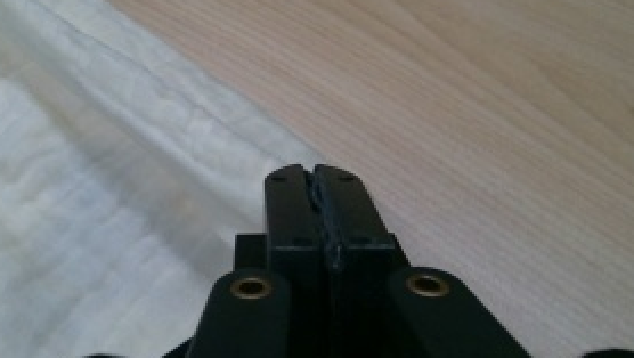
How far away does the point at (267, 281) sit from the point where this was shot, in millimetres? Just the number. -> 71
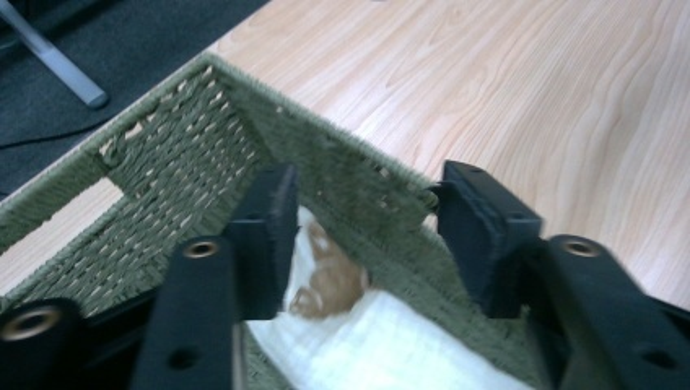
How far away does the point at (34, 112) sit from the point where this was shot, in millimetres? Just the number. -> 1230
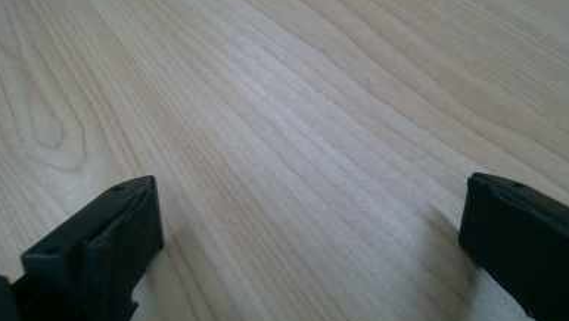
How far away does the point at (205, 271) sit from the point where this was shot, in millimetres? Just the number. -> 92
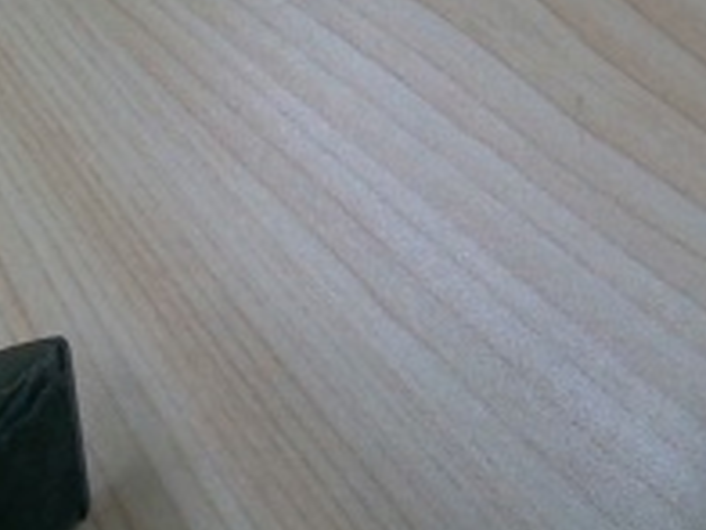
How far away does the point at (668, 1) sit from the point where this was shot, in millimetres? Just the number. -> 138
